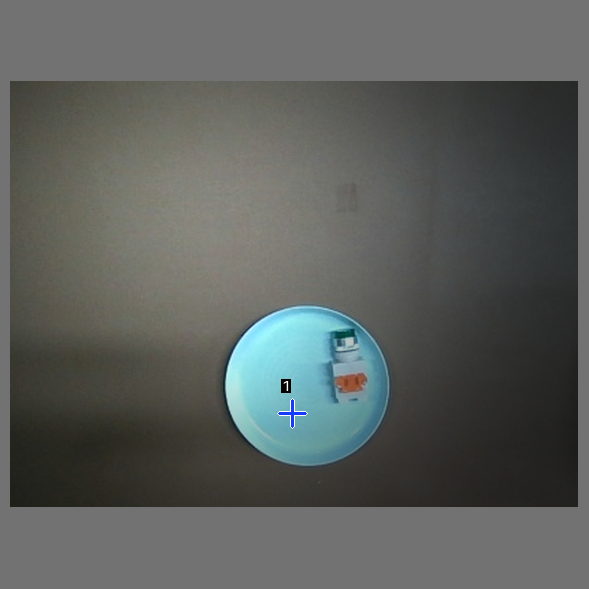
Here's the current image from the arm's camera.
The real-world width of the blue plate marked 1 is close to 19 cm.
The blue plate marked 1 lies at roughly 62 cm from the camera.
